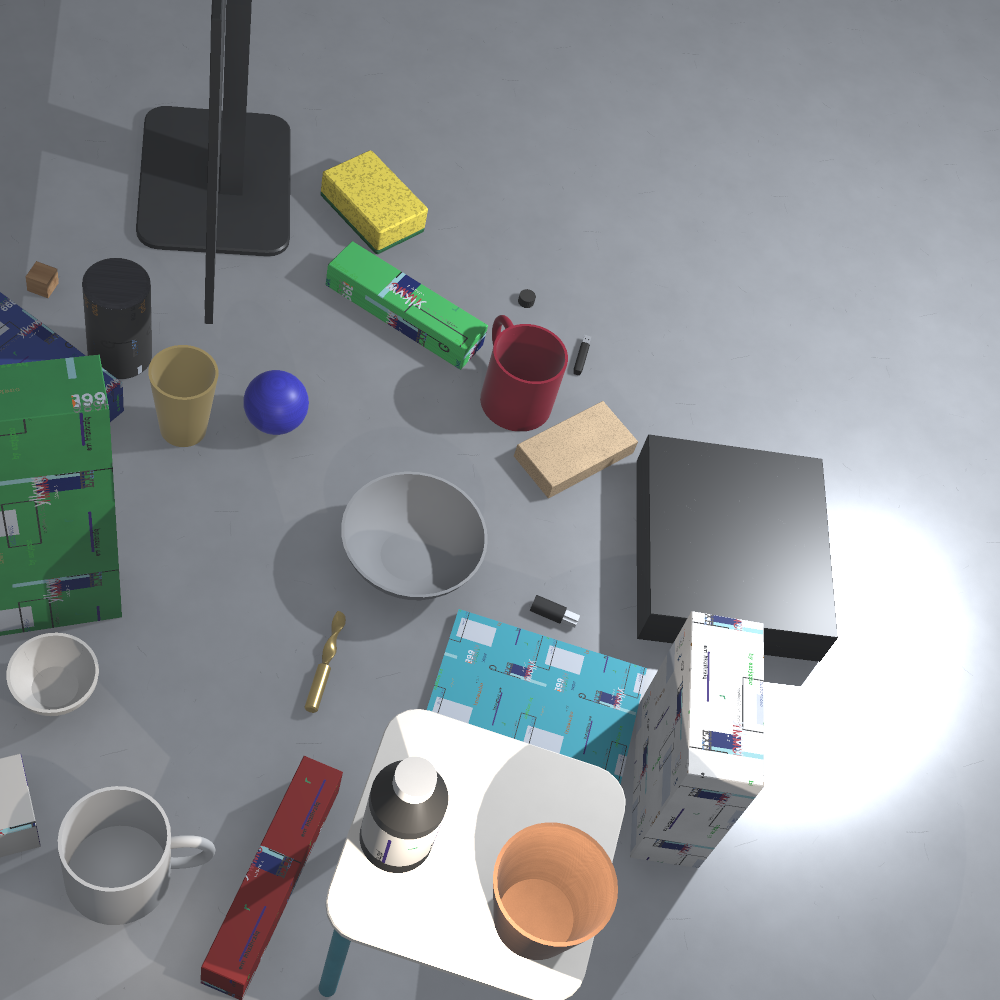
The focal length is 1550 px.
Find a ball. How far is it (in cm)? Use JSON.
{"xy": [276, 402], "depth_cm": 155.8}
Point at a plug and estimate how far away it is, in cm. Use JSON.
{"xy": [582, 355], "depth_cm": 172.6}
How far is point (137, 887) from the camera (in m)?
1.25
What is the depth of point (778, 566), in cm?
156.3
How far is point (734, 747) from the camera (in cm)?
128.2
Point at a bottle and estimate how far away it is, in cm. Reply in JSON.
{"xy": [403, 815], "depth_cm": 109.0}
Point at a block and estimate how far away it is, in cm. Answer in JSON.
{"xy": [42, 279], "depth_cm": 163.6}
